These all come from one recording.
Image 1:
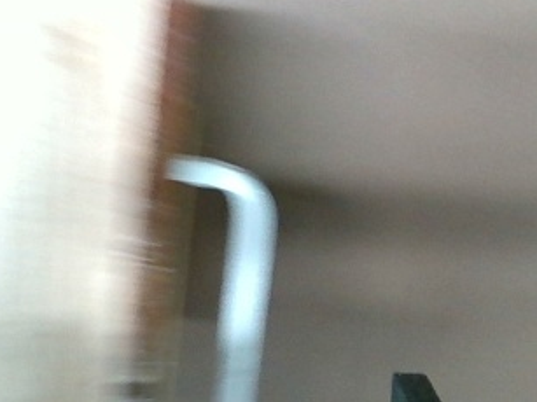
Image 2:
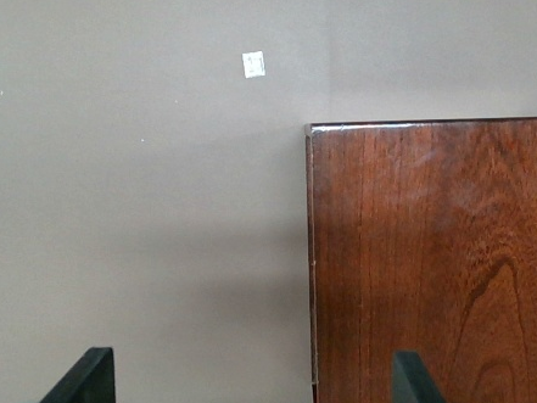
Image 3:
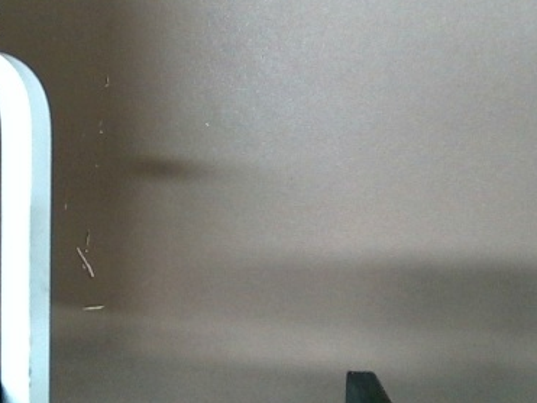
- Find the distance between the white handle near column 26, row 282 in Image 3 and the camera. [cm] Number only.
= 12.6
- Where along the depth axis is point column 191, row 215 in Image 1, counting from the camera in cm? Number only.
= 38.6
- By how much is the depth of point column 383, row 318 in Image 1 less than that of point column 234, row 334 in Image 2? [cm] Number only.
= 21.3
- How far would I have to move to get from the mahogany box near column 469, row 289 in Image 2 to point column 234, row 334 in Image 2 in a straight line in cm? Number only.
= 32.7
